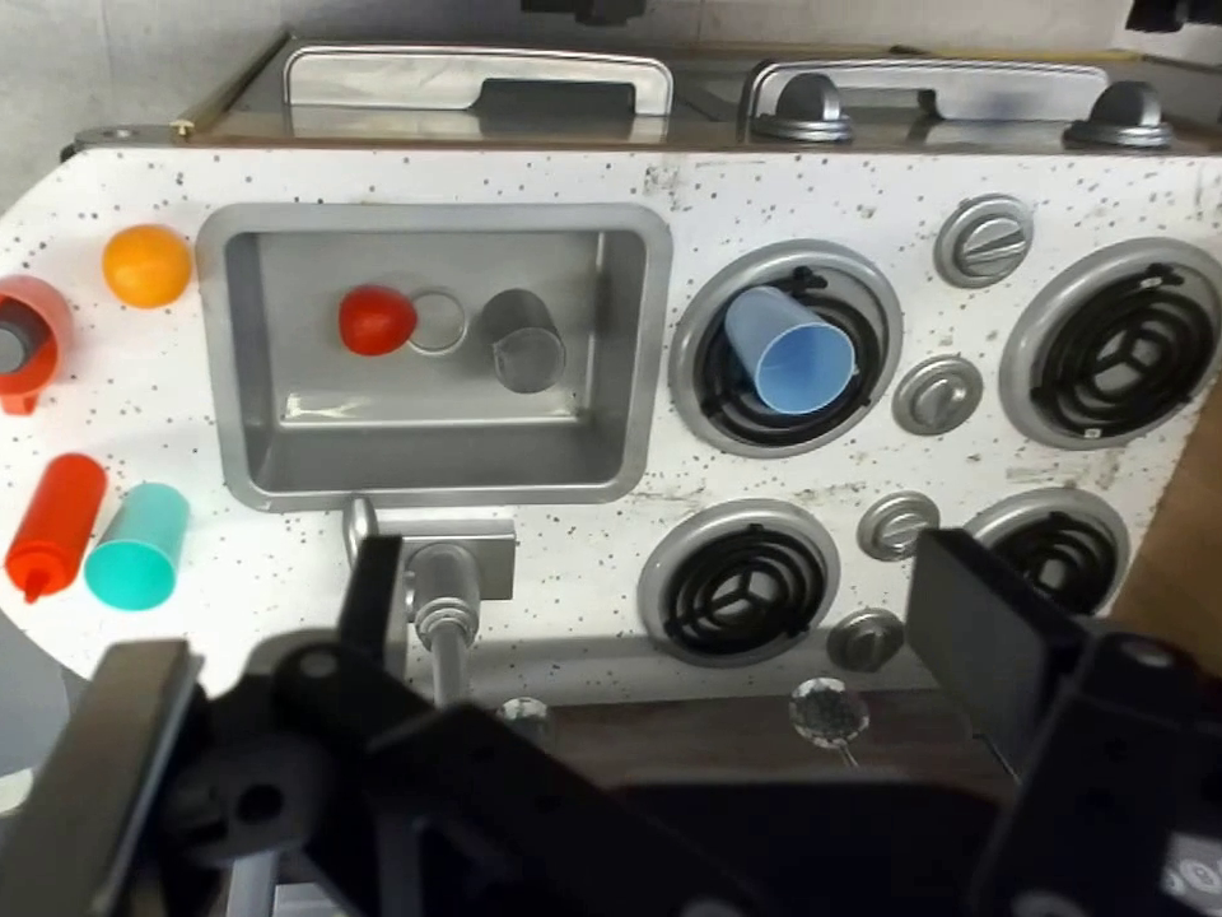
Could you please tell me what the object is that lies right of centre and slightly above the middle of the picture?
It is a light blue cup lying on its side.

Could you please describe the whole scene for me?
A speckled white kitchen worktop is seen from above, with a grey metal sink holding a red object and a grey see-through cup. To the right are four black coil burners with grey knobs, one of them with a cup lying on it. On the left are an orange ball-shaped object, a red bottle, a turquoise cup and a reddish container, while dark gripper parts show along the bottom.

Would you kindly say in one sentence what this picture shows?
It shows a gripper's view down onto a small kitchen unit with a sink, a stovetop and several colourful items.

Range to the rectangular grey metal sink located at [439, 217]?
Somewhere near 48.3 cm.

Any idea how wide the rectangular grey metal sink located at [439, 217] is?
Something like 24.9 cm.

